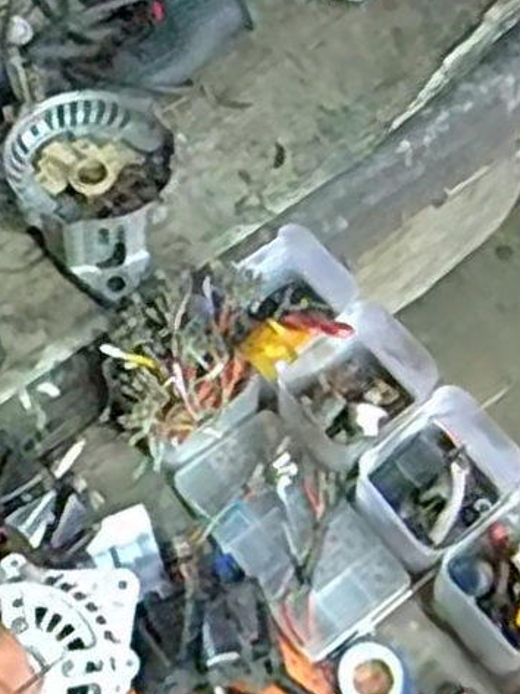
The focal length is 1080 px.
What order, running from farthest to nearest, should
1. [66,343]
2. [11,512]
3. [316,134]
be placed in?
[316,134] → [66,343] → [11,512]

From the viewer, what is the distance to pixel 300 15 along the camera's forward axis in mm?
1000

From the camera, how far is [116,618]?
0.743 m

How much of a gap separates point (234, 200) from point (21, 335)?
0.213 m

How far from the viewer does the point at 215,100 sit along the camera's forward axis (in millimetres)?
960

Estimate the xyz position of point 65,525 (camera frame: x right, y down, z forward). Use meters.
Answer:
(-0.142, 0.129, 0.794)

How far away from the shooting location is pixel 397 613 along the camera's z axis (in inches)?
33.68

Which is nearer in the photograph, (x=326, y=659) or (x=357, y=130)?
(x=326, y=659)

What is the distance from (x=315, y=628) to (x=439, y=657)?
0.312 ft

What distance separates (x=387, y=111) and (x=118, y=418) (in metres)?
0.382

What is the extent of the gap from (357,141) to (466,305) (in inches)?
24.58

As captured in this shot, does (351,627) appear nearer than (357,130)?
Yes

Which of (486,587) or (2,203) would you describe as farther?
(2,203)

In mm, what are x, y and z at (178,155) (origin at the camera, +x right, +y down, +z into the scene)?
(-70, -166, 923)

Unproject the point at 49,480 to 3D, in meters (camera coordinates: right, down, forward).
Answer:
(-0.154, 0.097, 0.794)

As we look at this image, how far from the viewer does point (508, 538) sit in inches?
31.50

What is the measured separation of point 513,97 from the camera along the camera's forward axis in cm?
101.3

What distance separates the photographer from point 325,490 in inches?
33.77

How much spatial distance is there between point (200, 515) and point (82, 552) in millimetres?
96

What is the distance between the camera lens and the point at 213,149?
0.939 m

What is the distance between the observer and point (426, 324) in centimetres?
152.5

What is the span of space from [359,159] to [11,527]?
42.5 cm

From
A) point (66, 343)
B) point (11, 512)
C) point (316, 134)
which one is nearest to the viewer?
point (11, 512)
